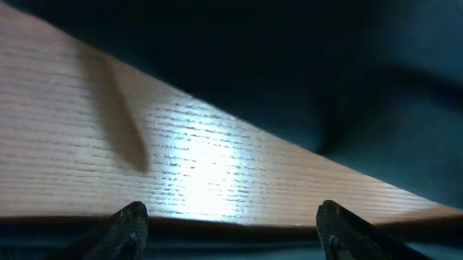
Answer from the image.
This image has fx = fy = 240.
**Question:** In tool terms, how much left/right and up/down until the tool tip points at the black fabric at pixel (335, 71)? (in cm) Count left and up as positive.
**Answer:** [-4.3, 5.2]

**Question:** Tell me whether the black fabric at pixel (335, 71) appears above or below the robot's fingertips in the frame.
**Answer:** Above.

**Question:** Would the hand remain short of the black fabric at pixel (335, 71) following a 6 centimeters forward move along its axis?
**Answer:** No.

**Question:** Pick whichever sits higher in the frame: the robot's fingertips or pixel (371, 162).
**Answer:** Pixel (371, 162).

